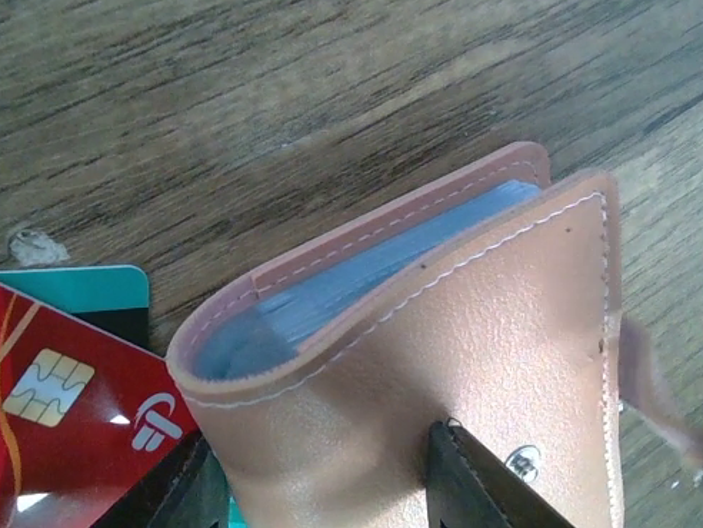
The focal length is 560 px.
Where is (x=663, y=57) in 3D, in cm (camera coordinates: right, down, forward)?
(6.2, -4.1, 11.2)

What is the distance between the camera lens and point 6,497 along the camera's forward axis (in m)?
0.08

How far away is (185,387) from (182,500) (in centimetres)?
1.4

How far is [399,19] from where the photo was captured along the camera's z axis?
0.277 ft

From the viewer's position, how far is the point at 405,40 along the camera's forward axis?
86 mm

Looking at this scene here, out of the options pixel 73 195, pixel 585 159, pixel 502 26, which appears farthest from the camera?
pixel 585 159

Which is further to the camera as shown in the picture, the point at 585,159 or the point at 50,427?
the point at 585,159

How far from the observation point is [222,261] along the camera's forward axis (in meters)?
0.09

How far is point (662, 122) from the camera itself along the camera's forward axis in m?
0.12

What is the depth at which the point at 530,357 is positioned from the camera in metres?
0.10

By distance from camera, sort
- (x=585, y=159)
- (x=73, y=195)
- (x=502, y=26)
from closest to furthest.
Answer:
(x=73, y=195)
(x=502, y=26)
(x=585, y=159)

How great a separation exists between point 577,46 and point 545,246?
41 mm

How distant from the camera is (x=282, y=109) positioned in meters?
0.08

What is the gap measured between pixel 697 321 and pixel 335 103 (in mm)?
126

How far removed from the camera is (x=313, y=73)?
8.2 centimetres

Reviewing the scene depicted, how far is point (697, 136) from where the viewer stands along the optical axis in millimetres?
126

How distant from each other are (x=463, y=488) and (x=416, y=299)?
2.6 cm

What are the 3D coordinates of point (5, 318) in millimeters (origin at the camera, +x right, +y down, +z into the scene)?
(-46, 7, 72)

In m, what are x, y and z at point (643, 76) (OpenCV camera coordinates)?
(0.058, -0.037, 0.112)

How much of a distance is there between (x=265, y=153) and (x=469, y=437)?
0.174 feet

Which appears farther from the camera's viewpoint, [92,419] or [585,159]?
[585,159]

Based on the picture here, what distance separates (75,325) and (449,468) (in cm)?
5.8

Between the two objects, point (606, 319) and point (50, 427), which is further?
point (606, 319)
